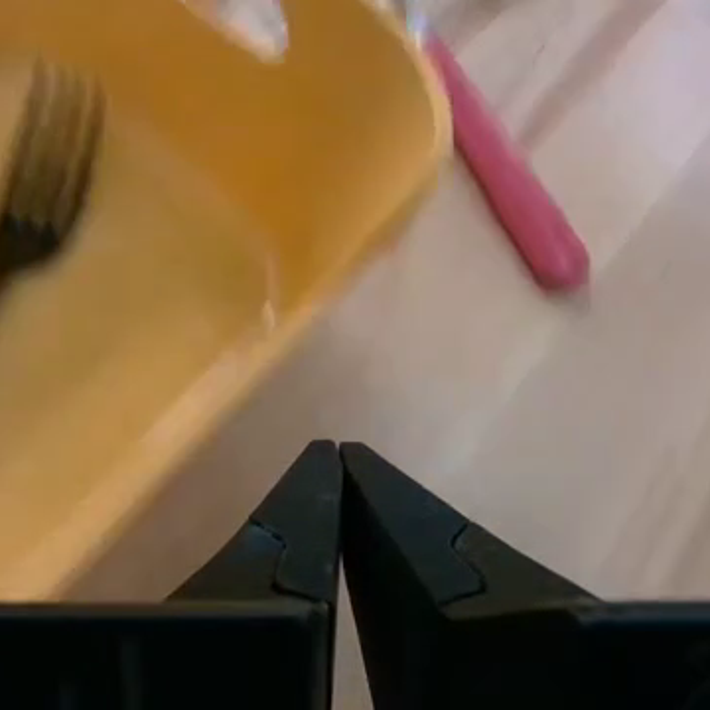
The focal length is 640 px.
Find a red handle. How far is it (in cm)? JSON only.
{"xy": [549, 247], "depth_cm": 19.6}
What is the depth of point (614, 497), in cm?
17.9
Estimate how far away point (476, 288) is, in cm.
19.5
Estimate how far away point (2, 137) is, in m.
0.181
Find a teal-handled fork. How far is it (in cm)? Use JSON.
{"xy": [58, 135], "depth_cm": 18.2}
